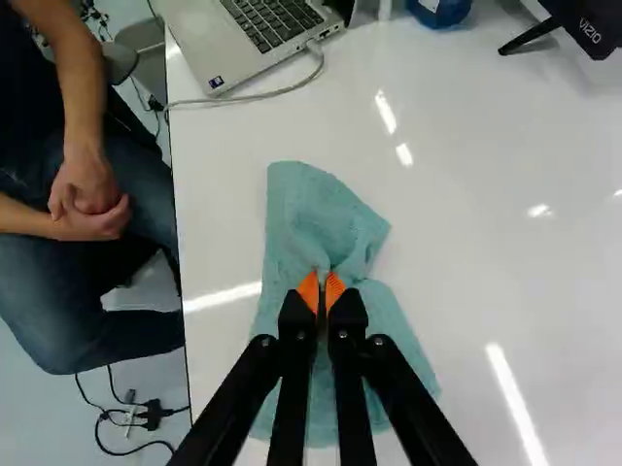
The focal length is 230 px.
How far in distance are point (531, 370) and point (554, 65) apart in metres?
0.358

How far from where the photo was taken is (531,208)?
22.5 cm

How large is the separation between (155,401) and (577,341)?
4.182 feet

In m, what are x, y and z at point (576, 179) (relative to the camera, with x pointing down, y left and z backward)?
(-0.064, -0.261, -0.228)

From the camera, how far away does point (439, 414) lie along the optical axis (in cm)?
8.9

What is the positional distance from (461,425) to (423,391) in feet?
0.430

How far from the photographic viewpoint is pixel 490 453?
16.8cm

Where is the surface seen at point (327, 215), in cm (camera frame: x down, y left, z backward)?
(-2.2, -0.6, -19.2)

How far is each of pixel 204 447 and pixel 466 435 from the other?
0.197m

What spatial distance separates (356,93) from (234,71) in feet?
0.564

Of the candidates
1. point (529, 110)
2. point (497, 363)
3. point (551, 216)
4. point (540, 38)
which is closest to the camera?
point (497, 363)

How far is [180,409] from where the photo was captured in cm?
91.7

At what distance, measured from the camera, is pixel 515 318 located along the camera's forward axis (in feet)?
0.645

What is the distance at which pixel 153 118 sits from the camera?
1412mm

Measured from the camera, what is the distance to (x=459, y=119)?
0.872 ft

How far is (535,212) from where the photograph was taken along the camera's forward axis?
0.223 m

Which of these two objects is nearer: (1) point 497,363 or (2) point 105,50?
(1) point 497,363

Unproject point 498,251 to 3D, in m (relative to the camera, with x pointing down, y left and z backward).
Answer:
(0.009, -0.167, -0.216)

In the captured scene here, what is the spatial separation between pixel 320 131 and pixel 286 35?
17.0 cm

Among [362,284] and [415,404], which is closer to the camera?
[415,404]

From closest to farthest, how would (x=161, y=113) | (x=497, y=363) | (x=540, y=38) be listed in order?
(x=497, y=363)
(x=540, y=38)
(x=161, y=113)

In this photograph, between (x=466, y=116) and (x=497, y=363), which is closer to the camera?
(x=497, y=363)

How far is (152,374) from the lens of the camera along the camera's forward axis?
3.184 feet
